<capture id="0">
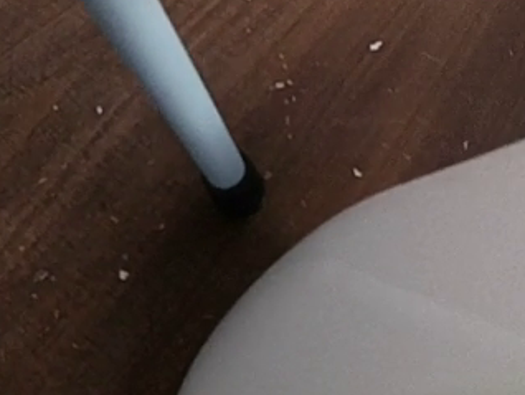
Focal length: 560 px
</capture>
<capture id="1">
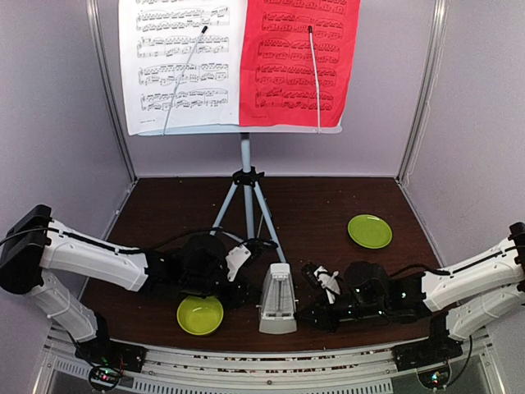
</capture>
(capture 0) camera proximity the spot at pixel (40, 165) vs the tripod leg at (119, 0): the tripod leg at (119, 0)
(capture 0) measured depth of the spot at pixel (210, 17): 244 mm
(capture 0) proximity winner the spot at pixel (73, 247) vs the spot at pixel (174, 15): the spot at pixel (73, 247)
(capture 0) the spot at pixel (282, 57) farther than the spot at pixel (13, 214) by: 64 mm
